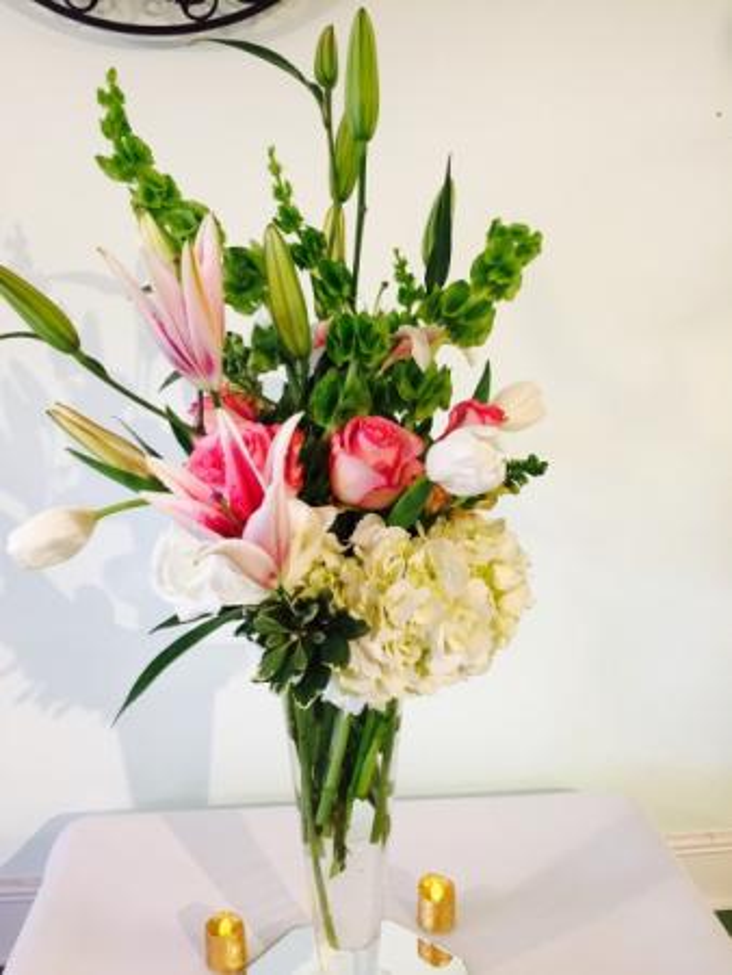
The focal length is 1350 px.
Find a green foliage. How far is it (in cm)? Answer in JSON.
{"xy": [170, 200], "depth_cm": 101.4}
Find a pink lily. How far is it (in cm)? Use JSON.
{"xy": [247, 510], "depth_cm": 96.3}
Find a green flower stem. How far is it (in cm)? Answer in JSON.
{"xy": [310, 820], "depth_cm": 115.7}
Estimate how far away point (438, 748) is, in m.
1.66
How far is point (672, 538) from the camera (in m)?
1.61
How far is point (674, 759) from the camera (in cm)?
170.8
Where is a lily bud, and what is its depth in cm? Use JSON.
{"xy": [362, 79], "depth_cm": 102.9}
